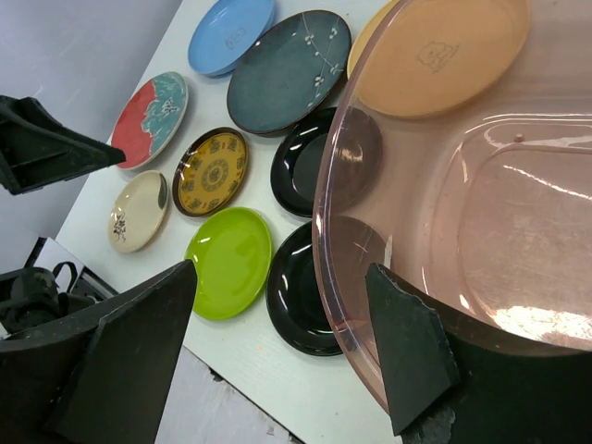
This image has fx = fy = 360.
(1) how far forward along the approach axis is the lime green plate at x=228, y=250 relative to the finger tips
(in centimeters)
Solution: 20.4 cm from the fingertips.
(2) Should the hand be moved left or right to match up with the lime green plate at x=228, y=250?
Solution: The lime green plate at x=228, y=250? left.
